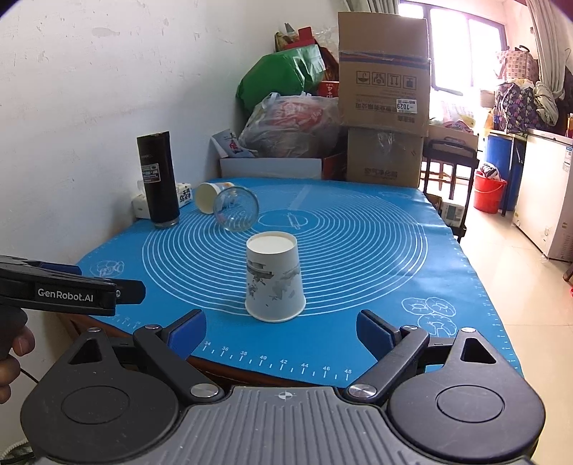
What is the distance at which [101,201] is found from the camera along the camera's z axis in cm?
46.3

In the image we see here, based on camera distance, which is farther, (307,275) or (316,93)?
(316,93)

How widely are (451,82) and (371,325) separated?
343.4 centimetres

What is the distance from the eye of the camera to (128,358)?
0.080m

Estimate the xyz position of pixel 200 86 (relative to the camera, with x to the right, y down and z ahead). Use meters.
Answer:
(-0.280, -0.538, 0.718)

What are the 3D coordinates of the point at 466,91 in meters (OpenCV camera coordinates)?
(1.962, -1.744, 2.037)

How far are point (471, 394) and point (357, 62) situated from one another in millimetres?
782

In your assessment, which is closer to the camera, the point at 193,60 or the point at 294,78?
the point at 193,60

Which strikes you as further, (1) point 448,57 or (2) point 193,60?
(1) point 448,57

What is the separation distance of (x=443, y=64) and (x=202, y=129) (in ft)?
9.977

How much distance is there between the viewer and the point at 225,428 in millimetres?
45

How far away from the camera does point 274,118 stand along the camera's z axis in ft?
2.765

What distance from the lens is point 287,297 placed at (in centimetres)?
26.8

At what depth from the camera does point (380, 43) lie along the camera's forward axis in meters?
0.528

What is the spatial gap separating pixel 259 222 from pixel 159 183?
212mm

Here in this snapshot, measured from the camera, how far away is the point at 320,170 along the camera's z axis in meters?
0.786

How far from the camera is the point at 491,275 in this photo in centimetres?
109.3
